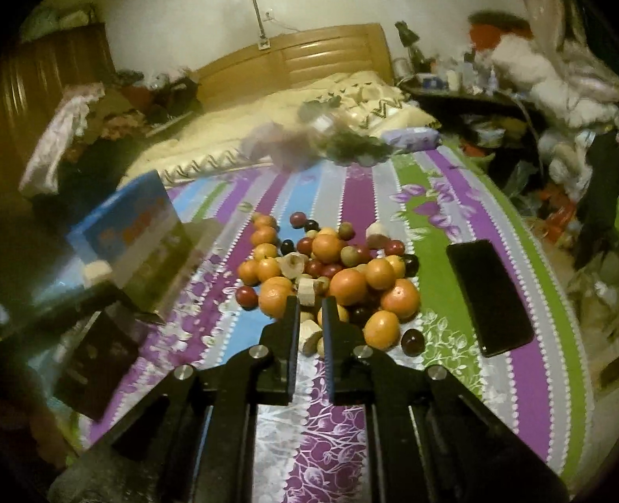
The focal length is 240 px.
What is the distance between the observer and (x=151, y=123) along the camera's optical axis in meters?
1.267

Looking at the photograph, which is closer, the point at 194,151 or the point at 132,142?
the point at 194,151

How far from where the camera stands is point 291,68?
1.297m

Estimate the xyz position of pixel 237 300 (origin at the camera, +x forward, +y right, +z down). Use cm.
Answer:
(30.7, -9.6, 6.5)

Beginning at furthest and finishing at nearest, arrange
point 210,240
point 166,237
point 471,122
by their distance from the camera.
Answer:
point 471,122, point 210,240, point 166,237

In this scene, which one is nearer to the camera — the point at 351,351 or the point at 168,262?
the point at 351,351

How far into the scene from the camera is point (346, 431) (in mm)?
175

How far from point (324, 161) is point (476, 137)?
0.832 metres

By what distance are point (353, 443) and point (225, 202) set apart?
56.6cm

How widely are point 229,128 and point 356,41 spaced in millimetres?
1072

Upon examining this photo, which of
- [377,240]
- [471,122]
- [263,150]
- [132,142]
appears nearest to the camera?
[377,240]

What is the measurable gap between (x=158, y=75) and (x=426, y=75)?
1853 mm

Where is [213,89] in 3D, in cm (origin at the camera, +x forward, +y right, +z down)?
(143.7, -72.8, -123.0)

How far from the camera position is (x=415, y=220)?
1.152ft

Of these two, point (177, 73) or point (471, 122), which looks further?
point (177, 73)

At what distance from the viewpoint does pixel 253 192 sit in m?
0.574

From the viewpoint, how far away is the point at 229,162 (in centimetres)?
72.3

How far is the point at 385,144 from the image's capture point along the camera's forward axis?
55.8 cm

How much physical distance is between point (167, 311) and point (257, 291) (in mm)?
146

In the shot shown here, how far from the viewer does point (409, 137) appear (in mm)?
552

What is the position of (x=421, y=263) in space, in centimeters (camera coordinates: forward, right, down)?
(29.2, 14.6, 1.6)

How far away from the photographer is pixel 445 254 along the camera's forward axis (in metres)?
0.289

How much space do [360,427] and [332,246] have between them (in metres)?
0.211
